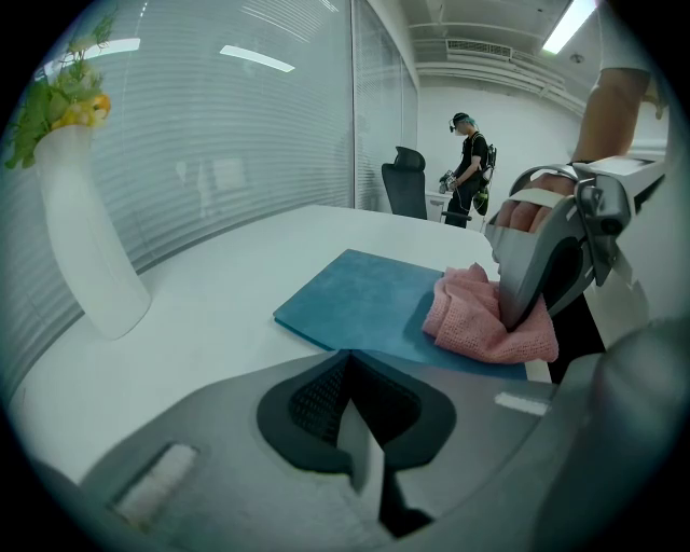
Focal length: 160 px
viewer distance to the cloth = 10.5 centimeters.
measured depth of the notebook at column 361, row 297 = 16.8 centimeters.
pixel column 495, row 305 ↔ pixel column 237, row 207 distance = 57.1 centimeters.
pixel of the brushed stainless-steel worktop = No brushed stainless-steel worktop in this image.
